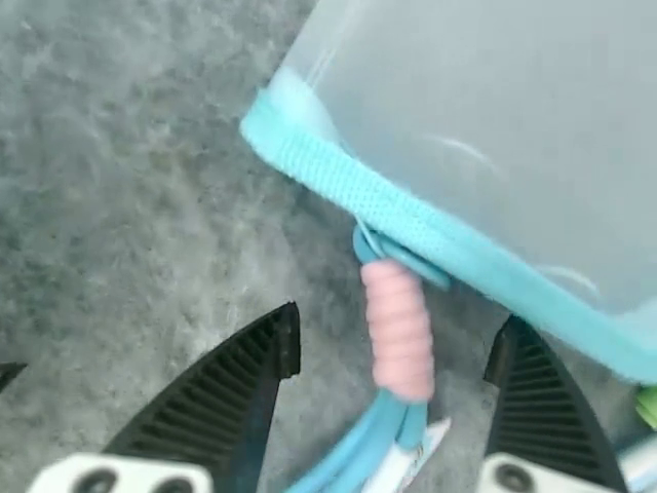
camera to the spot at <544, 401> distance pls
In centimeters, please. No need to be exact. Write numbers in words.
nine centimetres
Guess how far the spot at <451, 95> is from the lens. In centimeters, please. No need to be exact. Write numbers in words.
twelve centimetres
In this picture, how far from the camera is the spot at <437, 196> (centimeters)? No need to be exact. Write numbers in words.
twelve centimetres
